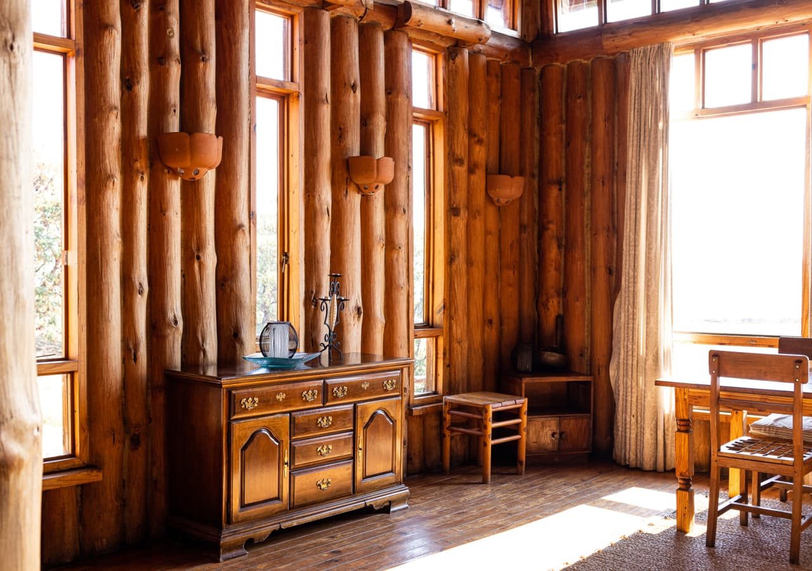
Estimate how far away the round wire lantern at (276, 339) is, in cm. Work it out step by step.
Edges: (258, 339), (298, 339)
Actual size ≈ 23.5 cm
Size in the image = 298 - 258 = 40 px
Focal length ≈ 800 px
Distance from the camera = focal length × actual size / size in the image = 800 × 23.5 / 40 = 470.0 cm
